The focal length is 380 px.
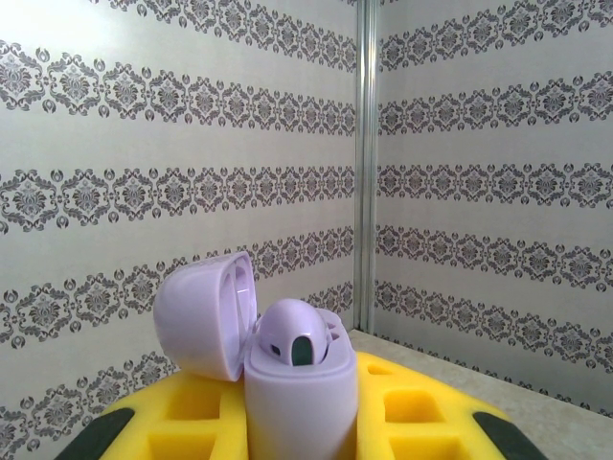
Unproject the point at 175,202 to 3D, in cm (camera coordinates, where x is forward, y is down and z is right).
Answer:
(55.7, -4.5, -18.4)

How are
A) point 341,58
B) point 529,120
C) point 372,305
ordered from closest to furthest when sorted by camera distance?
point 529,120 < point 341,58 < point 372,305

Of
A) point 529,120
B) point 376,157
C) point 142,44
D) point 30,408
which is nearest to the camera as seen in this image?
point 30,408

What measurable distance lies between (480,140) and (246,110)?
1.405 ft

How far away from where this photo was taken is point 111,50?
1.547ft

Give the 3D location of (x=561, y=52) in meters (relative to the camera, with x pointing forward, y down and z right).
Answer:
(0.589, -0.286, 0.414)

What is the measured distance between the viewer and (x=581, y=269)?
0.610 meters

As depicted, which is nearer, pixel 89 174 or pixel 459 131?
pixel 89 174

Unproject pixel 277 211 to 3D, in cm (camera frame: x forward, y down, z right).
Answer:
(70.4, -4.1, -4.2)

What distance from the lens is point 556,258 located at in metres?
0.632

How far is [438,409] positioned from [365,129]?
824 millimetres

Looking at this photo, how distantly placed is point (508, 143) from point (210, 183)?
0.520 metres

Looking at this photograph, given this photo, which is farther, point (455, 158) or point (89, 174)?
point (455, 158)

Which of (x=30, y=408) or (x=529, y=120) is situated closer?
(x=30, y=408)

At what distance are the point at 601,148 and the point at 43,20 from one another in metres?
0.773

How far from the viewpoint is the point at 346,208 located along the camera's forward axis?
85.3cm

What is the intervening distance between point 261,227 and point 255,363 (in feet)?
2.041

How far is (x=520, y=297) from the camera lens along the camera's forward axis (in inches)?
26.74

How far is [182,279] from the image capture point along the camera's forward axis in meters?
0.068

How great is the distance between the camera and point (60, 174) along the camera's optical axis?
1.464 ft

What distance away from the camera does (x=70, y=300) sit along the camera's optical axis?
468 millimetres

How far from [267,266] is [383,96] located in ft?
1.469

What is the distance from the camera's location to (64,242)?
0.457 m
